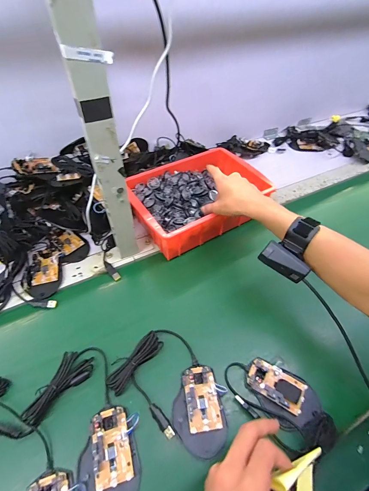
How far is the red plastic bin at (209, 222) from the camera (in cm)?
57.3
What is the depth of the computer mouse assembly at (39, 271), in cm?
48.5
